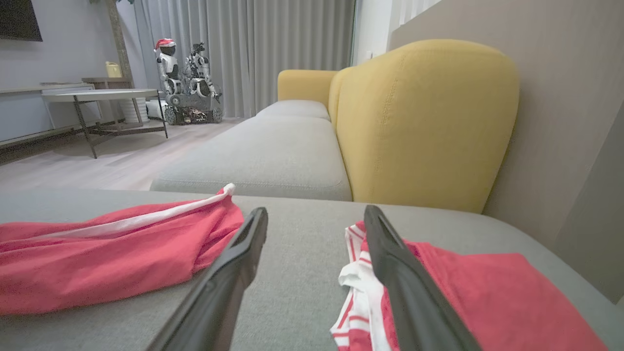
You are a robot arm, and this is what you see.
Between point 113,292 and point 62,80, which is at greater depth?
Point 62,80
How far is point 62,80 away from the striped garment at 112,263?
About 318.7 cm
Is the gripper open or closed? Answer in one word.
Open
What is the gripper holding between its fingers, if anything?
The gripper is not holding anything between its fingers.
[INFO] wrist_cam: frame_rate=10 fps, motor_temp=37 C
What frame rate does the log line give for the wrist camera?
10 fps
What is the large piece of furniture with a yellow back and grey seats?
It is a sofa.
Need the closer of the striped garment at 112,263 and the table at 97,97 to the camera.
The striped garment
